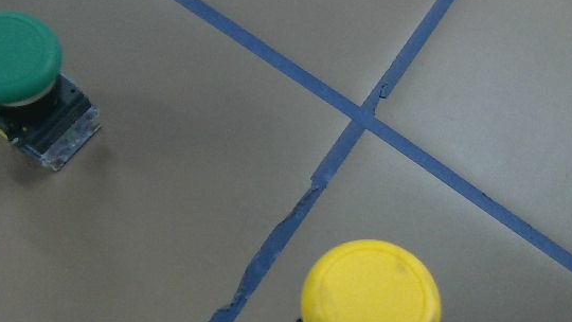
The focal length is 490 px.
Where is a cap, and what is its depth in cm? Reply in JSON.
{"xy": [372, 301], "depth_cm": 13.5}
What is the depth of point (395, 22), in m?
0.32
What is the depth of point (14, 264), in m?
0.23
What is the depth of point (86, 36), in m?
0.27
